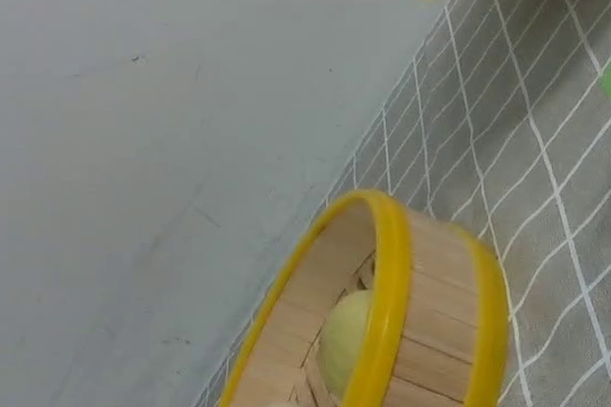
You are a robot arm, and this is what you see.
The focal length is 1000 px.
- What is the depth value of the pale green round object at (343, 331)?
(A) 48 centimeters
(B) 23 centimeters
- (A) 48 centimeters
